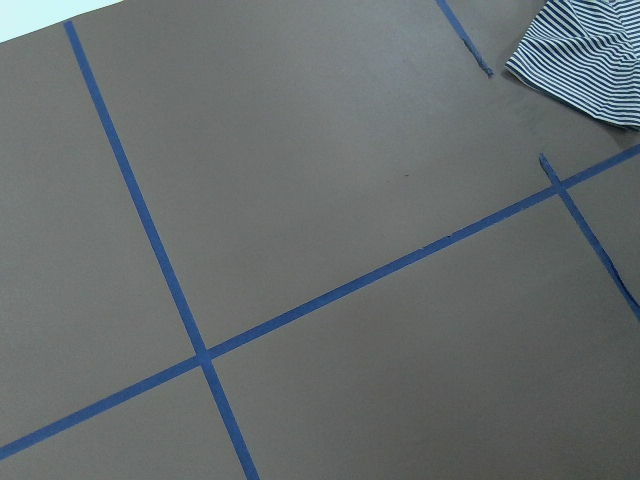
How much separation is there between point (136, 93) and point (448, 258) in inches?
14.55

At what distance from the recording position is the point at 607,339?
458 millimetres

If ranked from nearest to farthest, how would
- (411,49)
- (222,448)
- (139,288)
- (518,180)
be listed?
(222,448)
(139,288)
(518,180)
(411,49)

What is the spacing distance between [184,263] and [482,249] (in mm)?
298

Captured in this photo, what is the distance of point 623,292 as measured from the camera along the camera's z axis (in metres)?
0.471

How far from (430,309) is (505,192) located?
0.152 m

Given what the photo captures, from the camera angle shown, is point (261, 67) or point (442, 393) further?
point (261, 67)

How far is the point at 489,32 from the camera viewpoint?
1.776ft

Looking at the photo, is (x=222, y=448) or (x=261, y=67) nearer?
(x=222, y=448)

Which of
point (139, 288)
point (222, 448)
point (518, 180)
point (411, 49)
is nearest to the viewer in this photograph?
point (222, 448)

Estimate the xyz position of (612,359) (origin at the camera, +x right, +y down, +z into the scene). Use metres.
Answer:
(0.286, 0.114, 0.453)

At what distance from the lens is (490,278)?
46.7cm

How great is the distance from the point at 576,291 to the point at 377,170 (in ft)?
0.773

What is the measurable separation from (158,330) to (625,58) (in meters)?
0.598

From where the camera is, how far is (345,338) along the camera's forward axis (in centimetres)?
44.3

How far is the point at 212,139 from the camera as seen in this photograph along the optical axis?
0.487m

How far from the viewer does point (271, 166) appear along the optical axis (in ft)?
1.585

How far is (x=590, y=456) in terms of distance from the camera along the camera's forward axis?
0.429 meters

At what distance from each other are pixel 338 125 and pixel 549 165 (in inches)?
9.14

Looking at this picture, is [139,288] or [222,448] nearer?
[222,448]

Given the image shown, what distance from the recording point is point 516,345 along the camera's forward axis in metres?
0.451

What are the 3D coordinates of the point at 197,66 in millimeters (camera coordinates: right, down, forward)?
(-134, -192, 507)

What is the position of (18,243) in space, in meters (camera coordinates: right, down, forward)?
(-0.291, 0.001, 0.447)
